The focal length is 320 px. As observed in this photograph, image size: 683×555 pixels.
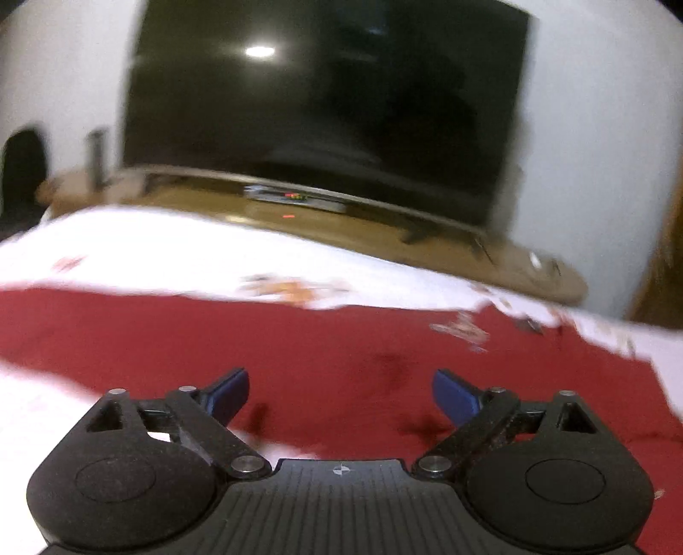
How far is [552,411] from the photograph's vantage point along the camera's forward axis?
0.077 meters

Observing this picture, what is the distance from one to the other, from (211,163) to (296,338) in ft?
2.561

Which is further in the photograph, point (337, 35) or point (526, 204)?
point (526, 204)

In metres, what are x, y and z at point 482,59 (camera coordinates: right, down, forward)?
(0.357, -0.581, 0.590)

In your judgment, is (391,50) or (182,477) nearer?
(182,477)

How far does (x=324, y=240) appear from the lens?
2.361 ft

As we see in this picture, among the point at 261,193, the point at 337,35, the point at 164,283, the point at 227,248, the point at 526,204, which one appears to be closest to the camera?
the point at 164,283

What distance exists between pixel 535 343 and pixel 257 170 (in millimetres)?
785

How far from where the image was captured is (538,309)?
39.5cm

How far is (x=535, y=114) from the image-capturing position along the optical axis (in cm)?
83.4

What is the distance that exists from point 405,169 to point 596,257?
95.1cm

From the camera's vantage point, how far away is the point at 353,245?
2.362ft

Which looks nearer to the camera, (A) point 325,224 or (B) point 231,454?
(B) point 231,454

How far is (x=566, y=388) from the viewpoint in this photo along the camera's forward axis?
25.0cm

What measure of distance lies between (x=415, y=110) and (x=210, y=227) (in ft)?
1.928

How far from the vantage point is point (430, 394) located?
226mm

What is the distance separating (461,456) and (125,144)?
1.179 m

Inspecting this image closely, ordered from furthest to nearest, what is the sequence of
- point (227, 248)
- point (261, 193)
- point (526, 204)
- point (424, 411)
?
point (526, 204), point (261, 193), point (227, 248), point (424, 411)

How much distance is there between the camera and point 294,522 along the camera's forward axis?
0.147 feet

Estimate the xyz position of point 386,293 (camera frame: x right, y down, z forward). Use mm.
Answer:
(51, 1, 350)

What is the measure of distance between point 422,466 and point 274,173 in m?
0.869

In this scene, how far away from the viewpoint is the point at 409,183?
2.600ft

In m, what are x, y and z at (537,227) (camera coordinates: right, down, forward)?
(0.738, -0.242, 1.029)
